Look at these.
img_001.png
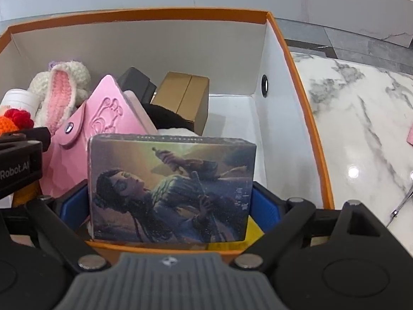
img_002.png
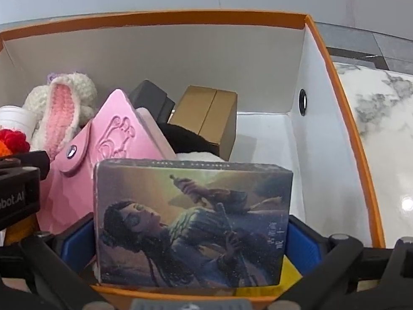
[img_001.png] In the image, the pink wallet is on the left.
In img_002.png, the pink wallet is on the left.
